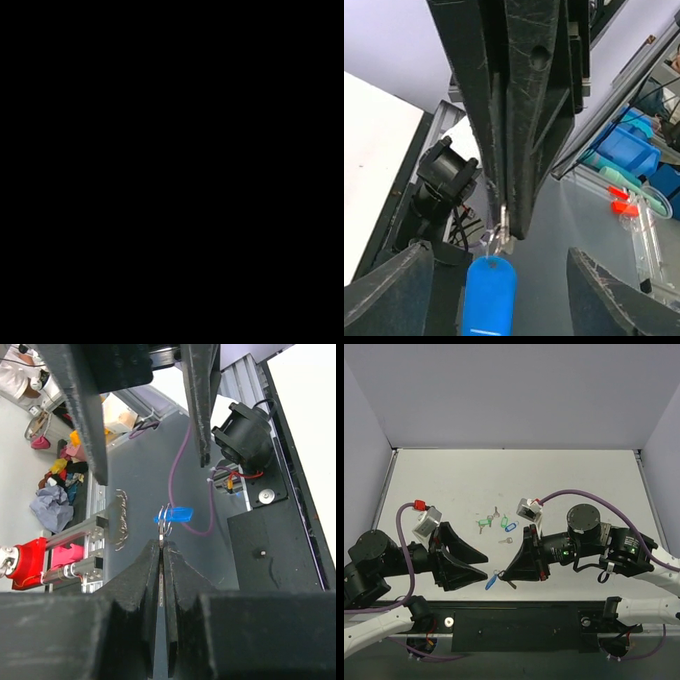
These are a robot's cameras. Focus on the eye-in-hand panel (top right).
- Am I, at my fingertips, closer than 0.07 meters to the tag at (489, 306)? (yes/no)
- Yes.
